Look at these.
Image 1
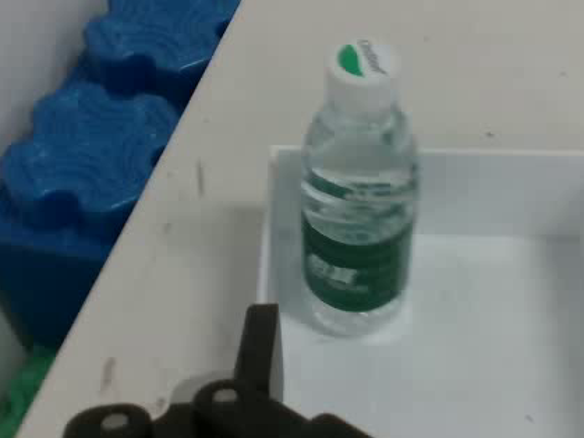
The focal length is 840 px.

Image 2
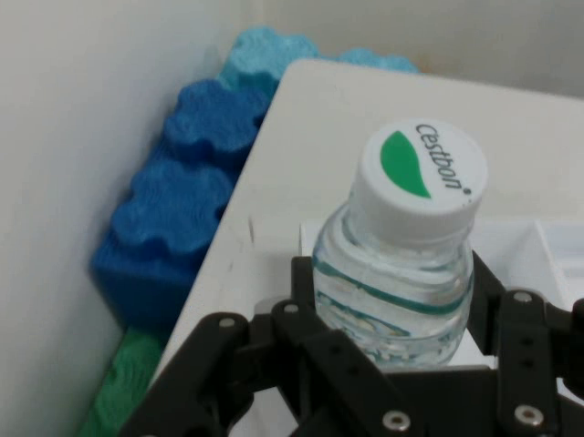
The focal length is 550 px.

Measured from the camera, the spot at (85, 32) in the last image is 52.4cm away.
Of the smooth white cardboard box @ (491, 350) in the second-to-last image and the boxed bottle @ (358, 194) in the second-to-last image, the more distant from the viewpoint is the smooth white cardboard box.
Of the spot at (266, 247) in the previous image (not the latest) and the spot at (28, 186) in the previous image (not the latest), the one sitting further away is the spot at (28, 186) in the previous image (not the latest).
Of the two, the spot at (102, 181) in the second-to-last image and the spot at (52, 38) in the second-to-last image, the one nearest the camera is the spot at (102, 181) in the second-to-last image.
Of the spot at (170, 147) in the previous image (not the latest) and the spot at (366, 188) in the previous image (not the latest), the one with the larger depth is the spot at (170, 147) in the previous image (not the latest).
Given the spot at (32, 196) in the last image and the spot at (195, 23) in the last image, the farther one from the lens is the spot at (195, 23) in the last image.
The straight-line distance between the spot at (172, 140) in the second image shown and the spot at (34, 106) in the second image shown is 19.9cm.
